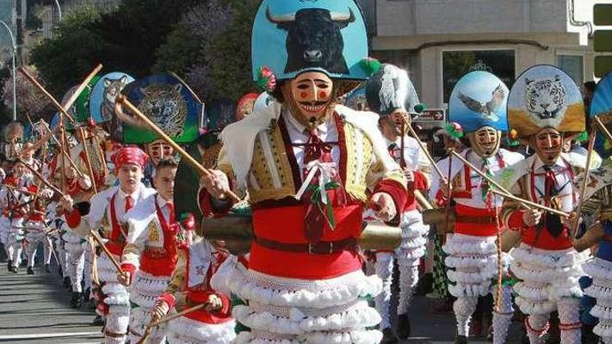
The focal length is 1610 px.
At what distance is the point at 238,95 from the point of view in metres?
42.4

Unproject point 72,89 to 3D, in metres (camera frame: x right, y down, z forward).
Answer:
(-2.46, -0.87, 16.96)

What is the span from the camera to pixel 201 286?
9412 mm

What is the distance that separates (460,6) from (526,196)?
103ft

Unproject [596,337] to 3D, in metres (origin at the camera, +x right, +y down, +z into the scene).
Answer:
(2.52, 1.44, 13.96)

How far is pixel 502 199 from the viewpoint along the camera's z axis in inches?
496

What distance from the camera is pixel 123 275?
1053cm

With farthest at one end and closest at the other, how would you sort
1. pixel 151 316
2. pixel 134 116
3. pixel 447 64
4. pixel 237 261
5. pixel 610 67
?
pixel 447 64
pixel 610 67
pixel 151 316
pixel 237 261
pixel 134 116

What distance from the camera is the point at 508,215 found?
1119 cm

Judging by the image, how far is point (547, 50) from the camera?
4220cm

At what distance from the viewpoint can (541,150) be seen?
37.2 ft

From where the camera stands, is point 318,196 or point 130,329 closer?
point 318,196

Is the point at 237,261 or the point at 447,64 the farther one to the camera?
the point at 447,64

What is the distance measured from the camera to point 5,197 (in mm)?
26327

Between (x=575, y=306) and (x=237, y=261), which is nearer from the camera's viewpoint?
(x=237, y=261)

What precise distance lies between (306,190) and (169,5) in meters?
51.8

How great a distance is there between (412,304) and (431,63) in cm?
2510

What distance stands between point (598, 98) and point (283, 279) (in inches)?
179

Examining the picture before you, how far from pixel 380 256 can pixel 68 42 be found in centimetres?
4507

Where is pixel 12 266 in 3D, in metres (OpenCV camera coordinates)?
(-4.53, 1.46, 24.79)

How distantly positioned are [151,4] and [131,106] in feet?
172

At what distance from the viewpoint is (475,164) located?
13.2 meters

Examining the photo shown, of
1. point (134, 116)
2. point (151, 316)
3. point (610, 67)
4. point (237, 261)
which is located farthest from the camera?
point (610, 67)
